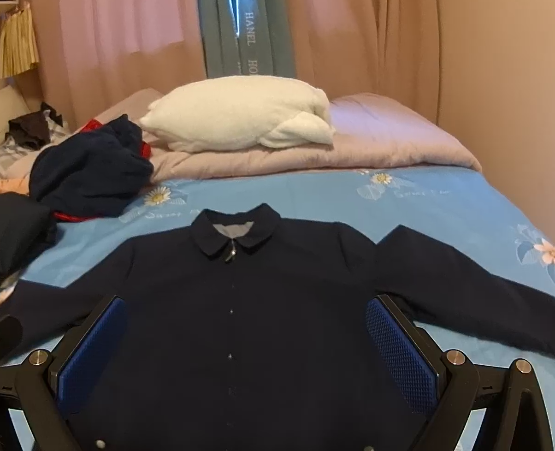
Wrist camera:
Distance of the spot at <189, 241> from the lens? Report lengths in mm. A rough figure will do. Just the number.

522

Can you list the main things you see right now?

I see a dark collared jacket laid out flat, a cream pillow or cushion, a folded pink quilt, a bundle of dark clothing, curtains and my two gripper fingers.

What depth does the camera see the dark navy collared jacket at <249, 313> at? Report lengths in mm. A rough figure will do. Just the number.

388

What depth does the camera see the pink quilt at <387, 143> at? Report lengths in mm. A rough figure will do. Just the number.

765

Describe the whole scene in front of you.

A dark collared garment is spread out with its sleeves stretched to both sides, between my two gripper fingers. Behind it are a fluffy cream cushion on a folded pink quilt and a heap of dark clothing with some red showing. Pinkish curtains hang at the back, with a grey-green strip of fabric between them.

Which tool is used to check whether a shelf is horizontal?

A spirit level

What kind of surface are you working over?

A bed with a blue floral sheet

